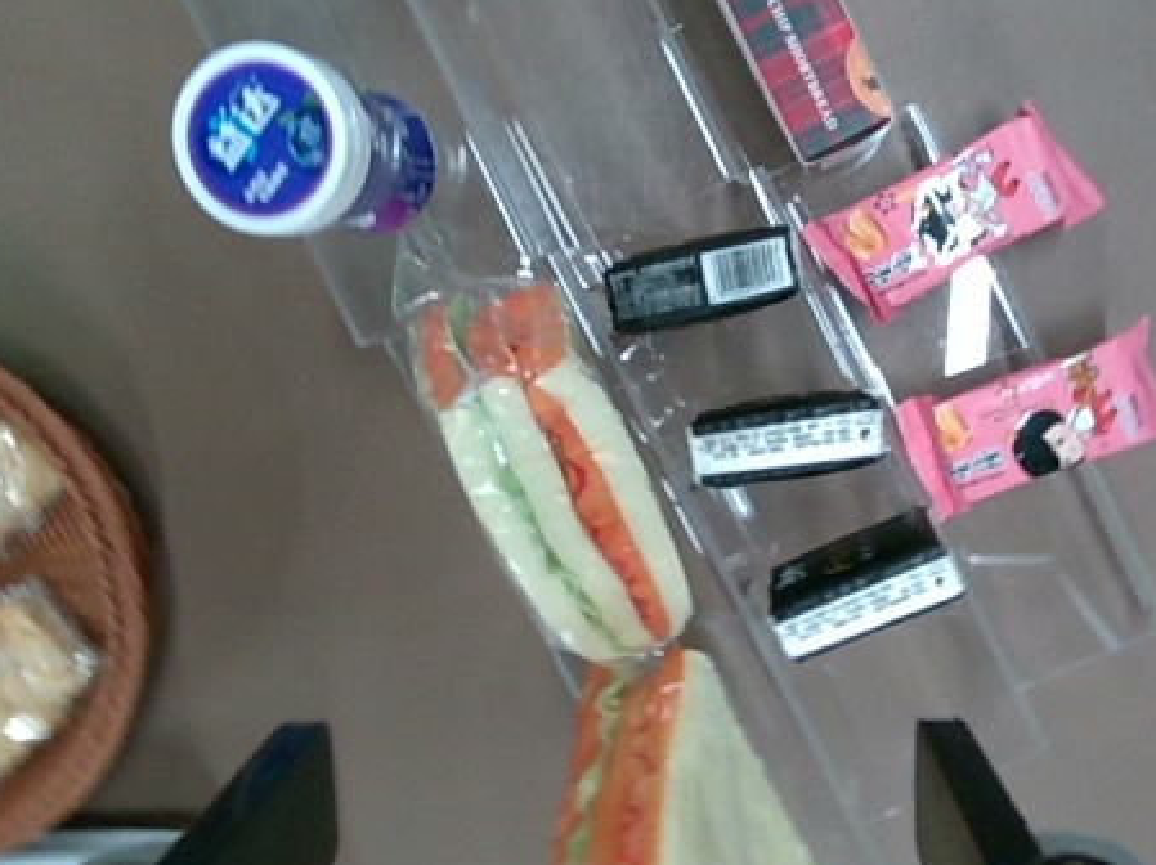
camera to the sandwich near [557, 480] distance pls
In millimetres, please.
Roughly 297 mm from the viewpoint.

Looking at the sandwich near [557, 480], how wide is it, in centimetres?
5.0 cm or so.

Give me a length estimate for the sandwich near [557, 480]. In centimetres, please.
I'd guess 14.2 cm.

